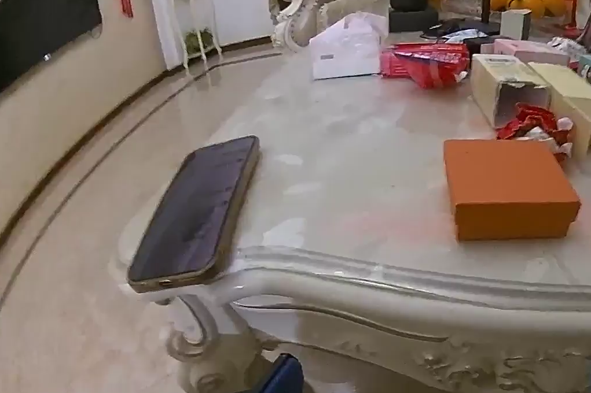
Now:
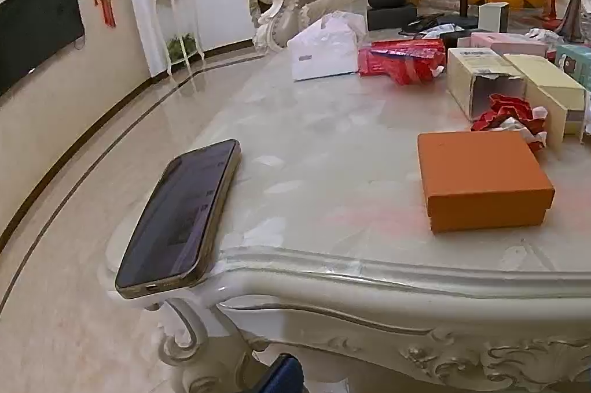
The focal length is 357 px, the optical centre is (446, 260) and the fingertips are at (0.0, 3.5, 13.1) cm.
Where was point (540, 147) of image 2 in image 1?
[565, 158]
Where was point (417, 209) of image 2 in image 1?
[441, 216]
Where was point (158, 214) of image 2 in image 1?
[172, 208]
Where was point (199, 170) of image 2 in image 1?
[216, 165]
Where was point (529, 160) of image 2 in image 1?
[556, 172]
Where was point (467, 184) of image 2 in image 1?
[493, 193]
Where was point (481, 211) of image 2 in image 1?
[507, 220]
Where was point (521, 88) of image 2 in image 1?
[546, 98]
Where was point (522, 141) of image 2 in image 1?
[548, 151]
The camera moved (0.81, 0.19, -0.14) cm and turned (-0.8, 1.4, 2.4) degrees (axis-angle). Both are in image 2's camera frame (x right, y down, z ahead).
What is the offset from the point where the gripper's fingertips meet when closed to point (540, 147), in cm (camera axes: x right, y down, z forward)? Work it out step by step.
Match in image 1: (565, 158)
Lens distortion: too large to triangulate
Depth by eye ≈ 25.2 cm
Right of the camera ≈ 7.1 cm
Down from the camera ≈ -8.5 cm
From the fingertips = (right, down, depth) − fingertips = (7.1, -8.5, 25.2) − (0.0, 3.5, 13.1) = (7.1, -12.0, 12.1) cm
Between the fingers? no
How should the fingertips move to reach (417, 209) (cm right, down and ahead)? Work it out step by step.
Match in image 1: (441, 216)
Lens distortion: small
Without the rotation = (441, 216) rotated by (0.8, -1.4, -2.4) degrees = (430, 211)
Shift in x = 430 − 417 = 13 px
Pixels from centre = 430 − 446 = -16 px
Depth = (focal length × move right − pixels from centre × move ahead) / shift = (357 × 0.81 − (-16) × (-0.14)) / 13 = (289.17 − 2.24) / 13 = 286.93 / 13 = 22.1 cm
Right of the camera = (x − centre x) × depth / focal length = (417 − 446) × 22.1 / 357 = -1.8 cm
Down from the camera = (y − centre y) × depth / focal length = (209 − 260) × 22.1 / 357 = -3.2 cm
From the fingertips = (right, down, depth) − fingertips = (-1.8, -3.2, 22.1) − (0.0, 3.5, 13.1) = (-1.8, -6.7, 9.0) cm
Between the fingers? no
